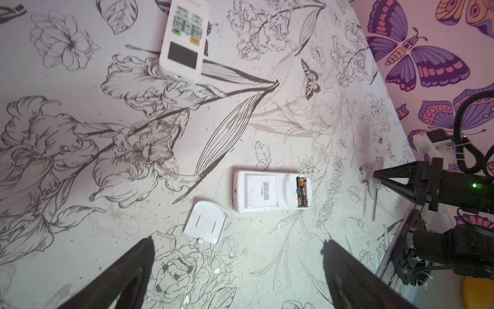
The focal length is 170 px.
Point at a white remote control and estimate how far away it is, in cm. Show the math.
Location: (184, 41)
Edge pixels: (164, 36), (205, 42)
Size in pixels = sqrt((205 - 164)^2 + (42 - 36)^2) = 41 px
Real size: about 5.6 cm
Distance from the camera = focal length * real size / size in pixels = 170 * 5.6 / 41 = 23.2 cm
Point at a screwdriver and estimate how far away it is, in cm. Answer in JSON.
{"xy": [379, 161], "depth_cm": 46.3}
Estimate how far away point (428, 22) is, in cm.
49.4
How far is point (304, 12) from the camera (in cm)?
42.5
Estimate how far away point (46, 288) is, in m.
0.15
